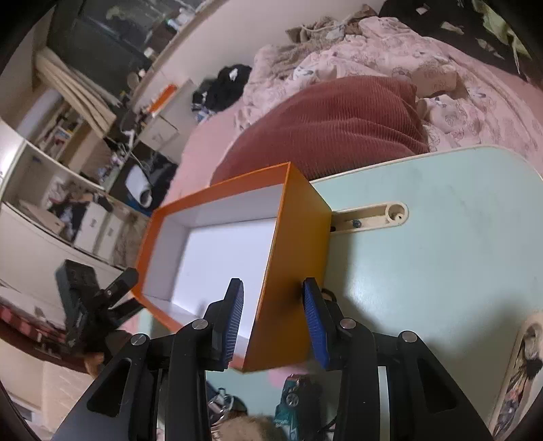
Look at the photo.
1. From the camera's point of view, is the spot at (98,217) or the spot at (336,269) farther away?
spot at (98,217)
2. Give the pixel coordinates of any box.
(217,258)
3. Where in the image can you see a dark red cushion?
(322,132)
